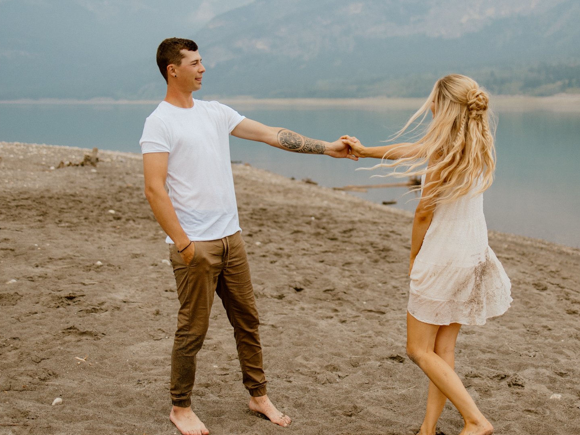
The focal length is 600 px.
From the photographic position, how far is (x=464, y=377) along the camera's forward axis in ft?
15.2

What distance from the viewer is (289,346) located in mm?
5252

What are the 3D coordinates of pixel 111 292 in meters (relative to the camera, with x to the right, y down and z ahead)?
(-1.77, 0.75, 6.15)

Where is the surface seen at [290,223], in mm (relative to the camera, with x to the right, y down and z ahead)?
(16, 89, 9565)

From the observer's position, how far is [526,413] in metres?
4.00

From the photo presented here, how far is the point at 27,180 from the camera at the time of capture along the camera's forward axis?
35.3ft

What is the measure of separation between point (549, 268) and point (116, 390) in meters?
6.78

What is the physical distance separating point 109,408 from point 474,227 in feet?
8.42

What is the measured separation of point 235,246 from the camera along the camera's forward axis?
11.6 feet

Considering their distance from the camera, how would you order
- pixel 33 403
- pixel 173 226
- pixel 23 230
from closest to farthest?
1. pixel 173 226
2. pixel 33 403
3. pixel 23 230

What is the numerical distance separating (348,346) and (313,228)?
418 cm

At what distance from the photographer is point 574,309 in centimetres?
650

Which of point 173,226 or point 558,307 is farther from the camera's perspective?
point 558,307

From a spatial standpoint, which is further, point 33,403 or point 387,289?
point 387,289

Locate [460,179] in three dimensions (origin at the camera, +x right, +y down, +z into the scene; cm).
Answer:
(88, -20, 306)

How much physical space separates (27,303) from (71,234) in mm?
2429

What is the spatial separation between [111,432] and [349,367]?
1970 millimetres

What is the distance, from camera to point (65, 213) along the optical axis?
8827 mm

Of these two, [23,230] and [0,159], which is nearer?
[23,230]

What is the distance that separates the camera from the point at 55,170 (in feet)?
38.8

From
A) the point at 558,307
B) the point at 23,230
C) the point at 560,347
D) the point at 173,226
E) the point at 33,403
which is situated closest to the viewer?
the point at 173,226

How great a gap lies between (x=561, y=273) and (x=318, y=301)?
404cm

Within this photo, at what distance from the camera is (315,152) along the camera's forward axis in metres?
4.40
